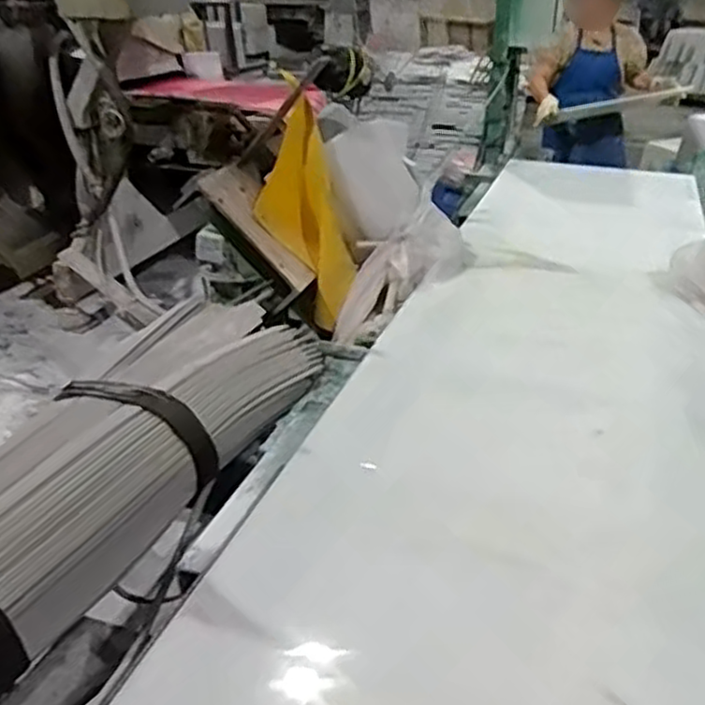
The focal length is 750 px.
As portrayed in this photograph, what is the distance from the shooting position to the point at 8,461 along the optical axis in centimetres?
108.1

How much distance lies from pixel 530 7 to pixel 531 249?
1008 millimetres

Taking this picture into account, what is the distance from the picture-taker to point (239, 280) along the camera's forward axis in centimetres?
237.6

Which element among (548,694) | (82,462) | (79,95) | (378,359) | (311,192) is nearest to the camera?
(548,694)

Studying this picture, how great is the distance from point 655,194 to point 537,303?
2.608 ft

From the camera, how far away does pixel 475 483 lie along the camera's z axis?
0.977m

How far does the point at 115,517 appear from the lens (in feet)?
3.458

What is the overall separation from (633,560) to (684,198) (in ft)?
4.634

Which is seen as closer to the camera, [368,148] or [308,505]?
[308,505]

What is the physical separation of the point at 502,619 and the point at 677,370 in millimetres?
653

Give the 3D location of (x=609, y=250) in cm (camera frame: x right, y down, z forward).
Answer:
(59.3, -23.5, 168.6)

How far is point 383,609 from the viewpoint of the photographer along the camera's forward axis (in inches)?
32.84

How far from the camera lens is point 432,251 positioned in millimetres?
1585

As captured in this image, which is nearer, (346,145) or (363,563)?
(363,563)

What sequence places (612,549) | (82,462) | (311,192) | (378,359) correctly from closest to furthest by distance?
1. (612,549)
2. (82,462)
3. (378,359)
4. (311,192)

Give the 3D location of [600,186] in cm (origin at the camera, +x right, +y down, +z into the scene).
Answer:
(70.0, -46.7, 206.0)

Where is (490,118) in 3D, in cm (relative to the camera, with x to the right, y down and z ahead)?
(44.9, -76.0, 238.5)

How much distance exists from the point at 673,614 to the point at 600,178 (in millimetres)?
1605

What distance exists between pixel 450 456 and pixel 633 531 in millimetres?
249

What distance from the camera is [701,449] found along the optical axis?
1076 mm

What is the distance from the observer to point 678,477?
1.014 m

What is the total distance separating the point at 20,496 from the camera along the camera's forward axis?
1035mm

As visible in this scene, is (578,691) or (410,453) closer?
(578,691)
